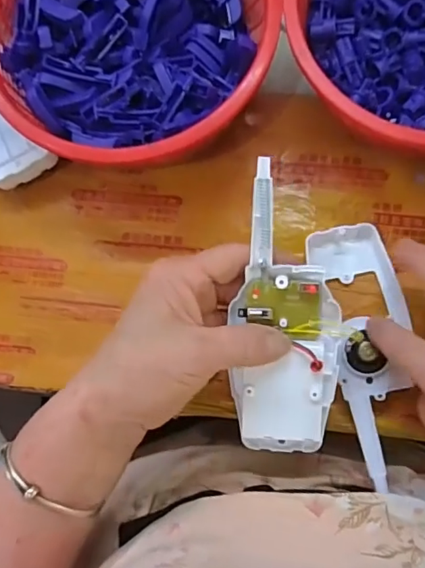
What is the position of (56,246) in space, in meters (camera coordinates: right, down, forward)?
(-0.111, -0.026, 0.380)

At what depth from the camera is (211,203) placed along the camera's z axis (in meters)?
0.374

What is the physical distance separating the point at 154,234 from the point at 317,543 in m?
0.225

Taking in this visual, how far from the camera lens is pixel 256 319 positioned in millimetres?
293

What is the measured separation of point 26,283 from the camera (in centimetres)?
37.8

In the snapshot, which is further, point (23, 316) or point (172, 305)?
point (23, 316)

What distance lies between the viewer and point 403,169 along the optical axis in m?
0.357

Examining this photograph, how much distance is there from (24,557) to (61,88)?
0.276 metres

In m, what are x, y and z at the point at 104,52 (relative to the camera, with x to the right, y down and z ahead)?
(-0.068, -0.146, 0.342)

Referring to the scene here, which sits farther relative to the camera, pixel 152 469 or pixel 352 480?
pixel 152 469

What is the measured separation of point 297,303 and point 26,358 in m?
0.197

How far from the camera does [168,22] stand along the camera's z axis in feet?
1.166

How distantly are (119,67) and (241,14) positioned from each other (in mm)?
89

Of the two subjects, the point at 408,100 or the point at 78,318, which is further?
the point at 78,318

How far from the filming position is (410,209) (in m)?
0.352

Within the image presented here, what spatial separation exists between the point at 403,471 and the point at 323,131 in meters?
0.242

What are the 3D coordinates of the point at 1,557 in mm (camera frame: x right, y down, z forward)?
(-109, 142, 267)

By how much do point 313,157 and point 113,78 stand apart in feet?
0.468

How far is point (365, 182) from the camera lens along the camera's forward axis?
360 mm

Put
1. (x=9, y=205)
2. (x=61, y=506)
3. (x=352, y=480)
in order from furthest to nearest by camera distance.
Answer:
(x=9, y=205), (x=352, y=480), (x=61, y=506)

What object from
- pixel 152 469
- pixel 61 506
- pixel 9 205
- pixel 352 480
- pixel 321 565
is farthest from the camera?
pixel 9 205

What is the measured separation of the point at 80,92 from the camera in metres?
0.342

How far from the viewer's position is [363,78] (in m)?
0.329
